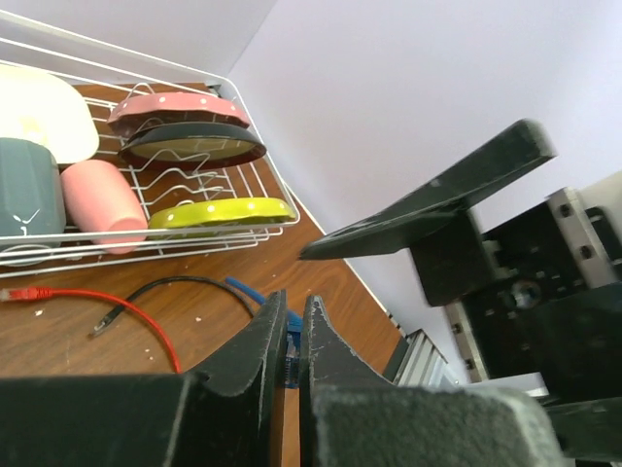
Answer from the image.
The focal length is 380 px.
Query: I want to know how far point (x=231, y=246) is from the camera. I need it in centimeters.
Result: Somewhere near 63.0 cm.
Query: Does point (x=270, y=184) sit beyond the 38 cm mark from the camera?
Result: Yep
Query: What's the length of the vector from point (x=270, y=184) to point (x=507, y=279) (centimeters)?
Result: About 64.4 cm apart.
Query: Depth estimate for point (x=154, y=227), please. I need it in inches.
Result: It's about 16.9 in away.
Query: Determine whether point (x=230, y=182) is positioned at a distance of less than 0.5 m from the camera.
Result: Nope
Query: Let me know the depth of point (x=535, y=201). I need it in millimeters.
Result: It's 665 mm away.
